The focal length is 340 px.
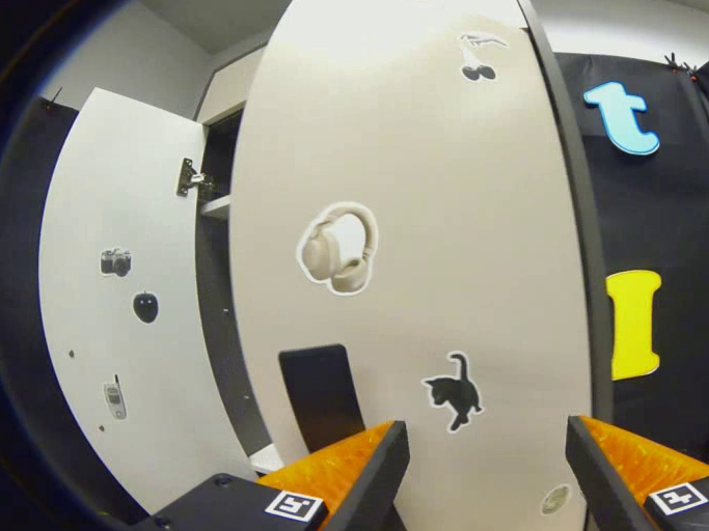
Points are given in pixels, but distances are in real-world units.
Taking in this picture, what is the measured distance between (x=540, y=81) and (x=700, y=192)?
2.376ft

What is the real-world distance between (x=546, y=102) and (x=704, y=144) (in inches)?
32.20

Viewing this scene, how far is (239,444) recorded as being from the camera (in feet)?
1.403

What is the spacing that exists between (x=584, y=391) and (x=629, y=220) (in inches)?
23.50

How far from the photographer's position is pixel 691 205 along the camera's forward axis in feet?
1.589

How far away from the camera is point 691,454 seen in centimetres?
41.0

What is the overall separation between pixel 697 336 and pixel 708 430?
1.248ft

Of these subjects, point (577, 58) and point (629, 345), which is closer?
point (629, 345)

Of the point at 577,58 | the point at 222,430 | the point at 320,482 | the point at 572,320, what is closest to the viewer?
the point at 320,482

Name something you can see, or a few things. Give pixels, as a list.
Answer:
- black handle (320, 389)

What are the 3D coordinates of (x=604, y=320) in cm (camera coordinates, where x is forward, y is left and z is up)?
(21.1, -20.2, -5.4)

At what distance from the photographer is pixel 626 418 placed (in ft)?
1.656

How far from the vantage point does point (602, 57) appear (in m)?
0.604

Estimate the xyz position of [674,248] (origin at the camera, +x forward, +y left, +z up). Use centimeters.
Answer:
(50.2, -72.8, 5.6)

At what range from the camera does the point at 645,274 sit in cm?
52.8

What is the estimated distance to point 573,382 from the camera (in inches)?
8.26

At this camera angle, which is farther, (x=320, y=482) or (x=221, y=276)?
(x=221, y=276)

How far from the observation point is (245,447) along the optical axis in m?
0.441
